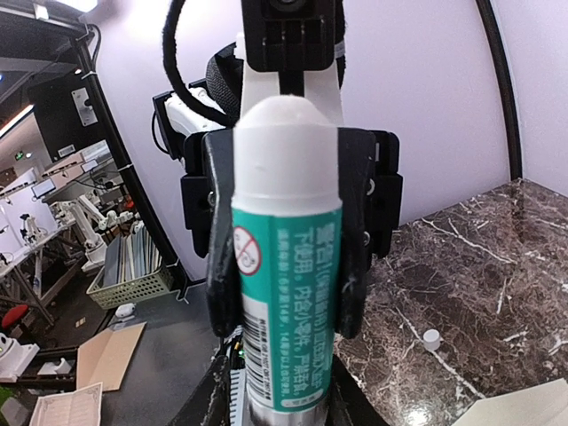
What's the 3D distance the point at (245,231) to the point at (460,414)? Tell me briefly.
That's roughly 38.0 centimeters.
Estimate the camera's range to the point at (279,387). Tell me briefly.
Looks like 6.6 centimeters.
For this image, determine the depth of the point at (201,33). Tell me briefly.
Looks like 58.9 centimeters.
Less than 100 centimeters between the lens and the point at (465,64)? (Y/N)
Y.
